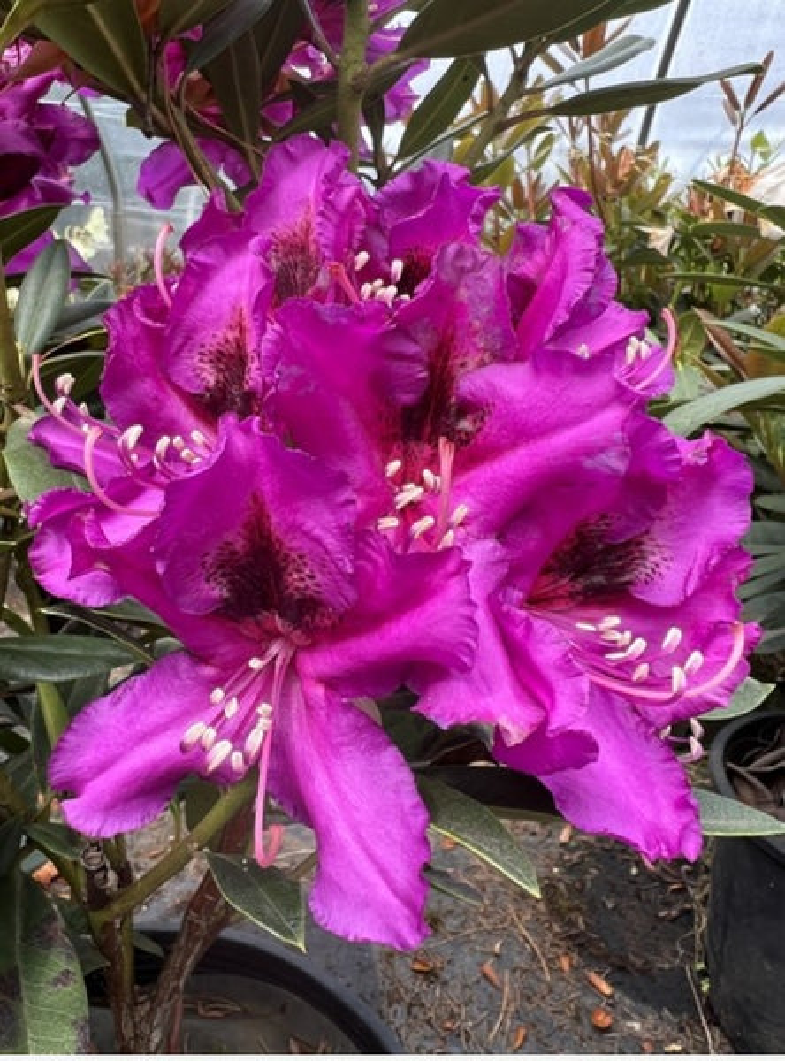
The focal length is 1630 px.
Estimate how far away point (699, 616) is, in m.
0.34
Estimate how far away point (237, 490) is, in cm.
31.0
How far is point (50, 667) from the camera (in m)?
0.39
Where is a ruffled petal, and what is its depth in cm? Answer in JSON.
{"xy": [354, 816], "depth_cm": 31.7}
